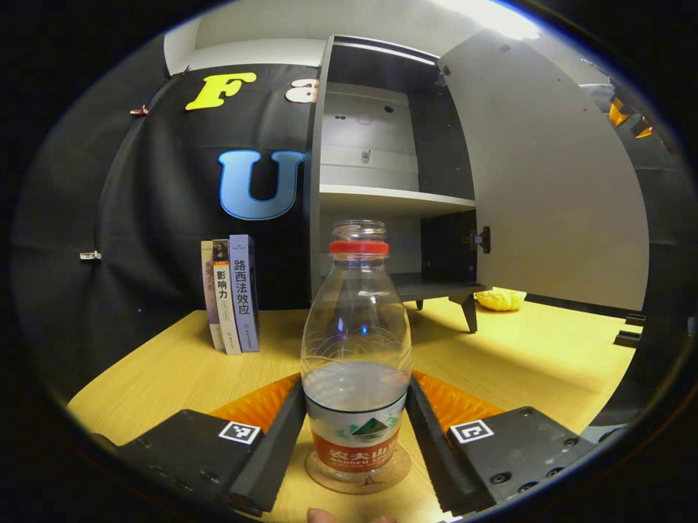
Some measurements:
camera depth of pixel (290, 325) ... 61 centimetres
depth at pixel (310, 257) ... 37 centimetres
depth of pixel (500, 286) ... 39 centimetres
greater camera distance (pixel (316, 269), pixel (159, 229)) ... Pixel (159, 229)
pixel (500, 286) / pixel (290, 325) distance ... 54 centimetres
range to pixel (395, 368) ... 10 centimetres
